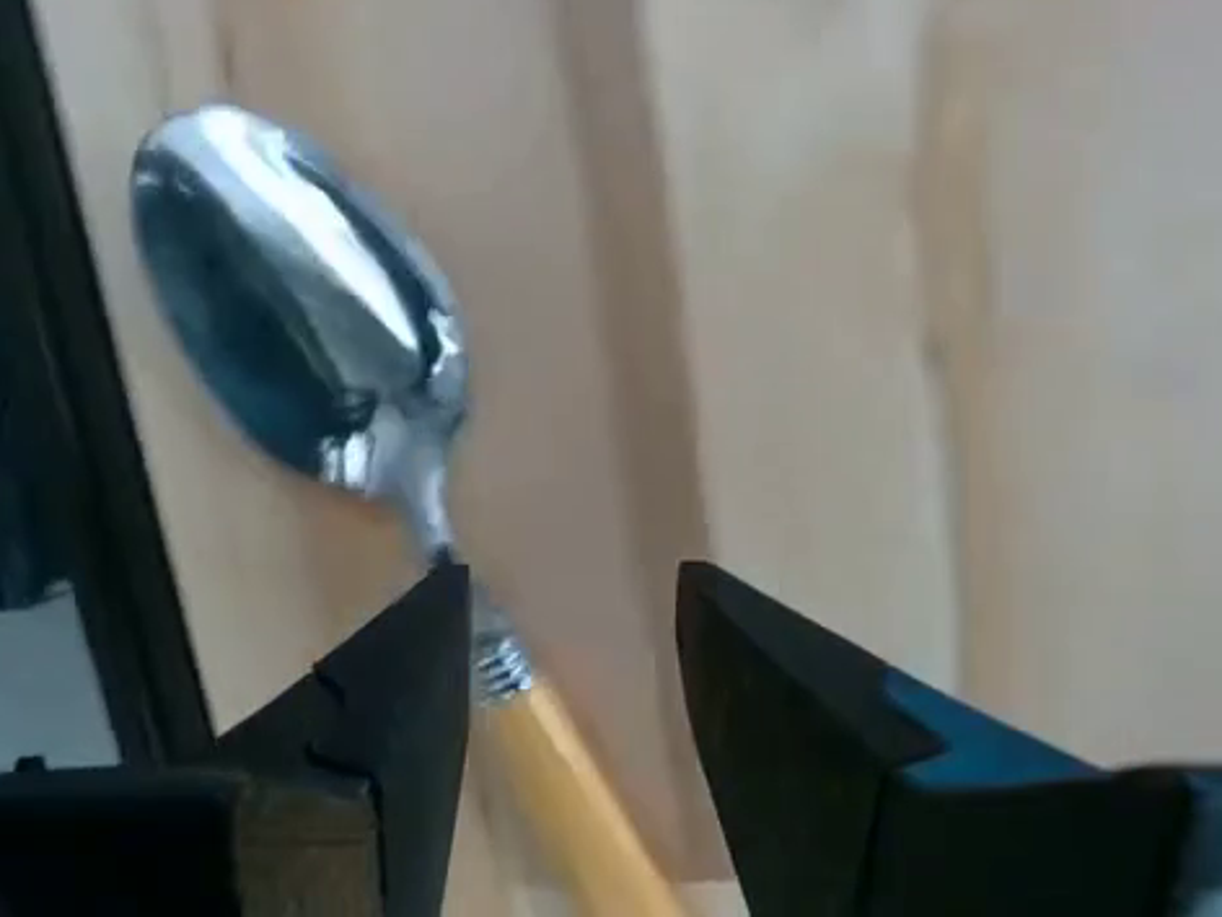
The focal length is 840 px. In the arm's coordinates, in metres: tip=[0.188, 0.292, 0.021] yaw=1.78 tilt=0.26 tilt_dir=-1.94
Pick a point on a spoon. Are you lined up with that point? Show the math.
Spoon: pixel (340, 402)
Going straight down, the gripper lands at: (601, 538)
Error right in the image ≈ -0.040 m
Error up in the image ≈ 0.022 m
Image right, in the arm's axes = (cos(yaw), sin(yaw)) = (cos(1.78), sin(1.78)) = (-0.208, 0.978)
Image up, in the arm's axes = (-sin(yaw), cos(yaw)) = (-0.978, -0.208)
Move = error right × image right + error up × image up = -0.040 × (-0.208, 0.978) + 0.022 × (-0.978, -0.208) = (-0.013, -0.044) m
Target = tip + move = (0.188, 0.292) + (-0.013, -0.044) = (0.175, 0.248) m
Length of the move = √((-0.013)² + (-0.044)²) = 0.046 m
Lined up (within 0.02 m)? 0.046 ≥ 0.02, so no
